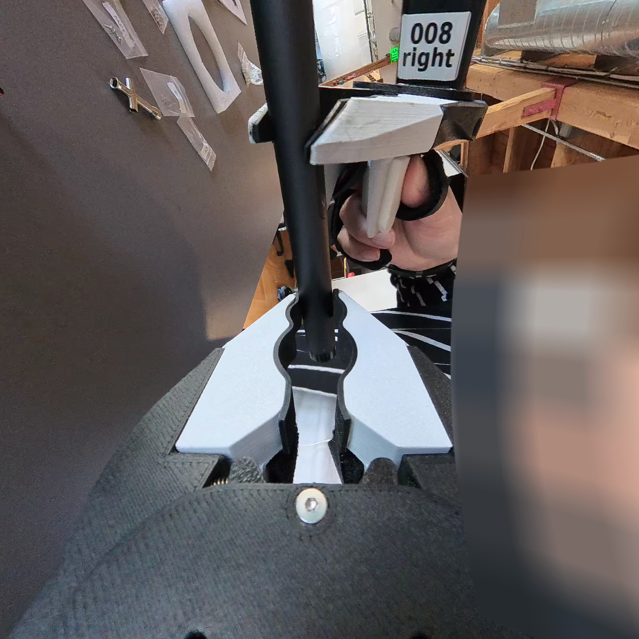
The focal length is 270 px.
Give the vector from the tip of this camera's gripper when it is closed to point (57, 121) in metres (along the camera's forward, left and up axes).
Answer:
(0.032, 0.180, 0.121)

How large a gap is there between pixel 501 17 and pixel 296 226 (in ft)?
13.178

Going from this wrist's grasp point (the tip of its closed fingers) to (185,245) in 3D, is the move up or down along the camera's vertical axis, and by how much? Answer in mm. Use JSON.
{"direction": "up", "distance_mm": 64}

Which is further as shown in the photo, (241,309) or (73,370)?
(241,309)

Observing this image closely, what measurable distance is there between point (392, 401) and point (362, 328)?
3.5 centimetres

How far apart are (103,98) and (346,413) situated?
12.49 inches

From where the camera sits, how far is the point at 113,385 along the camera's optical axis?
0.619ft

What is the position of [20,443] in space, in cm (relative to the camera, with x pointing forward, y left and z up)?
(13.9, 15.5, -6.4)

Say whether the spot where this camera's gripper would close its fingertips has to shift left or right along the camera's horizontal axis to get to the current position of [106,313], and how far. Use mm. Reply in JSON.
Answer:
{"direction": "left", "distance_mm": 152}

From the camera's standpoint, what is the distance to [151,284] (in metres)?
0.234

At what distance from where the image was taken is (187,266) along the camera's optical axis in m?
0.283

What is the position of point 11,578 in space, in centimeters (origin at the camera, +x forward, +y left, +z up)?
(12.7, 14.7, -12.3)

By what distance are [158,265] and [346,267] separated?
11.321 feet

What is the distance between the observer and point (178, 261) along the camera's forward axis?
27.2cm

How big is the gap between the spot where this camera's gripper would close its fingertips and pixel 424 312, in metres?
0.172

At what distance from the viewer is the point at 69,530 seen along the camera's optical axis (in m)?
0.151

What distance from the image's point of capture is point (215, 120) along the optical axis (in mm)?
396

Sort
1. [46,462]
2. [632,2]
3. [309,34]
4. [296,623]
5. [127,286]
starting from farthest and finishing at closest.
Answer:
[632,2] → [127,286] → [46,462] → [309,34] → [296,623]

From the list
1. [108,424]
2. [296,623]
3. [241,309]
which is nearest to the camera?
[296,623]

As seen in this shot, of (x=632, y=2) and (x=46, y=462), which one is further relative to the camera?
(x=632, y=2)

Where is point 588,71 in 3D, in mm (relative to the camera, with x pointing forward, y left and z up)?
(2025, -2030, 1872)

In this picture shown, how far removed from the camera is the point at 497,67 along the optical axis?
10.418ft

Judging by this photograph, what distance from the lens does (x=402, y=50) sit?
0.558 ft

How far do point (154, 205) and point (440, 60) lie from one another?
0.827ft

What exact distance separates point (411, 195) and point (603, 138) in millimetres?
3509

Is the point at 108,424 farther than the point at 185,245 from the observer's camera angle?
No

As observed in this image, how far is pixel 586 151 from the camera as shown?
2249 mm
